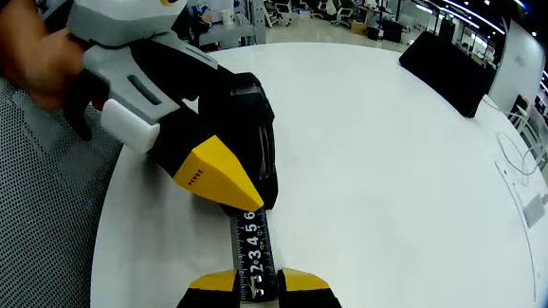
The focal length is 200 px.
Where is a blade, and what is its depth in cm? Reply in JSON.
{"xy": [252, 246], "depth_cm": 11.9}
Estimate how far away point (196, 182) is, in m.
0.104
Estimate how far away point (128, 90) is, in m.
0.081
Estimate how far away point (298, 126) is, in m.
0.212
